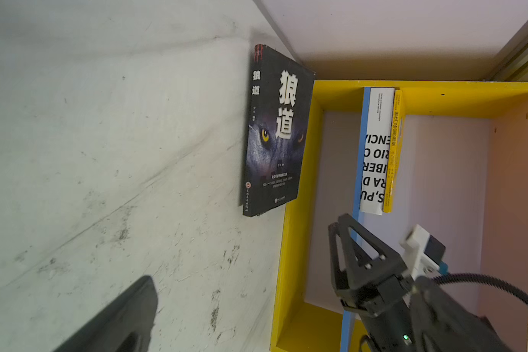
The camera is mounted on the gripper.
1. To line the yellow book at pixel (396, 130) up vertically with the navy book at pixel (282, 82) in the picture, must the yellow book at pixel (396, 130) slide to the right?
No
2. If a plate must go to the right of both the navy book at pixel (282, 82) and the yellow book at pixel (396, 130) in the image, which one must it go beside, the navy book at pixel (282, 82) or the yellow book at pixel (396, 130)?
The yellow book
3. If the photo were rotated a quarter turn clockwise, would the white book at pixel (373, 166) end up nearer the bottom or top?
Bottom
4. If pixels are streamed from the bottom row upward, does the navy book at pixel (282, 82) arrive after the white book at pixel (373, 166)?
Yes
